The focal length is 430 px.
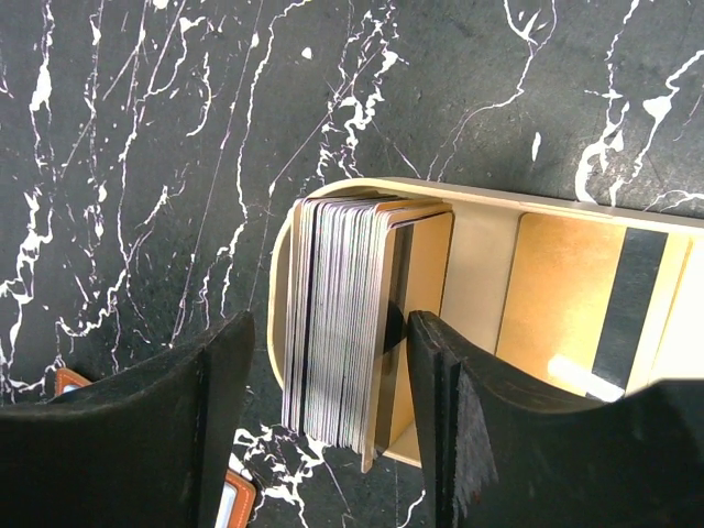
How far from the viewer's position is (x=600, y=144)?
15.3cm

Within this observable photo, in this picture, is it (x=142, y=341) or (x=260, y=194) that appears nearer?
(x=260, y=194)

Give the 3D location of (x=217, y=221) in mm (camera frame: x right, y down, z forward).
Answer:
(-69, -24, 221)

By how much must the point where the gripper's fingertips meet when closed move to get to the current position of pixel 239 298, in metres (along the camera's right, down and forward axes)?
(-0.051, -0.001, 0.077)

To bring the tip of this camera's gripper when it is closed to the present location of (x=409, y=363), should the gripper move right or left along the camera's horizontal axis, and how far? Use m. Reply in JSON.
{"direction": "right", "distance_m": 0.025}

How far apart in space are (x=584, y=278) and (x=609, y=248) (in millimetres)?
14

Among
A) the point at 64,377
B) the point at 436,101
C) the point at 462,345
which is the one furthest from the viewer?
the point at 64,377

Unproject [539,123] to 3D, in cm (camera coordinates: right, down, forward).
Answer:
(6.9, -5.3, 15.9)

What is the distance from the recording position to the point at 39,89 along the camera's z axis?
246 millimetres

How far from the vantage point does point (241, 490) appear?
0.824ft

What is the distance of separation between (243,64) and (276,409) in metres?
0.174

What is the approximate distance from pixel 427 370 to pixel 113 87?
8.79 inches

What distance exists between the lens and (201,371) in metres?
0.090

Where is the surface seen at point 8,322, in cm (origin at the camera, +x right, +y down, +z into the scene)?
(-24.7, 3.9, 30.6)

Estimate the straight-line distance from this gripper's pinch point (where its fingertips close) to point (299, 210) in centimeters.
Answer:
3.8

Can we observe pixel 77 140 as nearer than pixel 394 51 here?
No

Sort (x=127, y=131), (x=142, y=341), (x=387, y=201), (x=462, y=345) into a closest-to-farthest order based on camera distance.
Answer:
(x=462, y=345)
(x=387, y=201)
(x=127, y=131)
(x=142, y=341)

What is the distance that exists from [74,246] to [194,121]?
122mm

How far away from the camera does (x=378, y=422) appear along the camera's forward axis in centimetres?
14.3

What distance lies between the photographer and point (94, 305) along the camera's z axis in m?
0.269

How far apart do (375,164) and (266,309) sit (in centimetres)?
9.2

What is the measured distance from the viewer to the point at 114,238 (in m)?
0.250

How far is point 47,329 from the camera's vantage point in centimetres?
29.2

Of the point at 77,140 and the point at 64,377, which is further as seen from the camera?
the point at 64,377

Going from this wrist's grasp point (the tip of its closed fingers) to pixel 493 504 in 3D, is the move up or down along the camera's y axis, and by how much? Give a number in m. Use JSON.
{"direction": "down", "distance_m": 0.021}

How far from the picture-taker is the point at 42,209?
0.267 meters

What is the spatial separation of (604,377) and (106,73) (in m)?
0.276
